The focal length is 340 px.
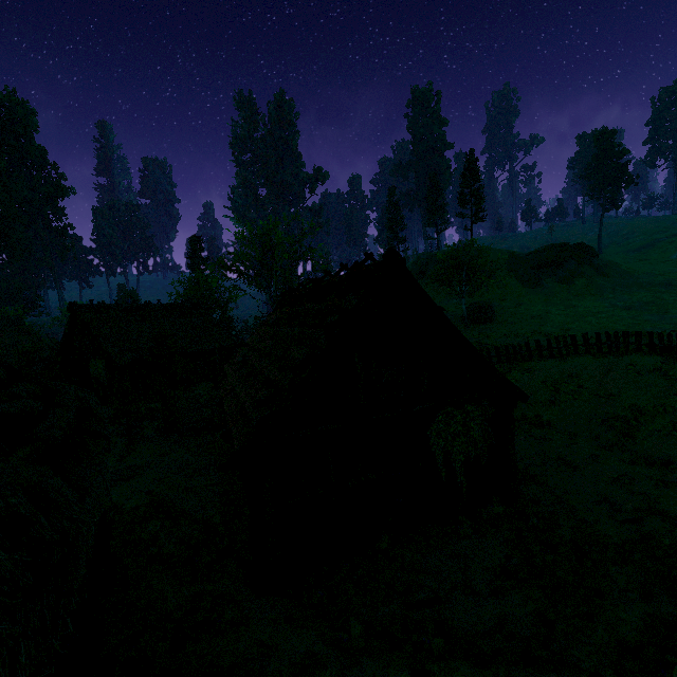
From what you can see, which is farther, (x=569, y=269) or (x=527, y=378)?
(x=569, y=269)

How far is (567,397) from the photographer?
17.6m

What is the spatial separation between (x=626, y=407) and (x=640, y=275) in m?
46.0

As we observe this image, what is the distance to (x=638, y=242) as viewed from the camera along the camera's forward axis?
69.6 metres

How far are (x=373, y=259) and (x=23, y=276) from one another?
99247 mm

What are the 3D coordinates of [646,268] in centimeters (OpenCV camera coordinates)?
(4683, -1068, 5141)

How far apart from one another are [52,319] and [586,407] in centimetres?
8208

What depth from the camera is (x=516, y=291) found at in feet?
162

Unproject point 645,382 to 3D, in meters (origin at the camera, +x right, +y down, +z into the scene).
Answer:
(13.83, 1.98, 15.23)

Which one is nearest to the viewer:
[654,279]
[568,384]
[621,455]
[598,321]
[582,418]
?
[621,455]

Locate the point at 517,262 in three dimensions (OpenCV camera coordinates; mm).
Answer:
(27709, -11689, 52312)

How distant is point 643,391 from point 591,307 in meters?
29.8

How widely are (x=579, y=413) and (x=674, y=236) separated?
76681 mm

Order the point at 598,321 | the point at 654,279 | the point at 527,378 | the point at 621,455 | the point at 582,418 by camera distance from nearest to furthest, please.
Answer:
the point at 621,455
the point at 582,418
the point at 527,378
the point at 598,321
the point at 654,279

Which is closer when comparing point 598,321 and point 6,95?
point 598,321

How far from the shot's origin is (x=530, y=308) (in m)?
43.6

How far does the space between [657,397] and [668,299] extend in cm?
3392

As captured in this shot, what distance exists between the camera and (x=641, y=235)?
73.6 meters

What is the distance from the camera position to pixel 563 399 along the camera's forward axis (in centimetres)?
1767

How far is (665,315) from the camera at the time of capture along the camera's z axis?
34281mm

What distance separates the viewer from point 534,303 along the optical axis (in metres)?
45.4

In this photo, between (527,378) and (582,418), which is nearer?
(582,418)

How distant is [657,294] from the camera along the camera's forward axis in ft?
132
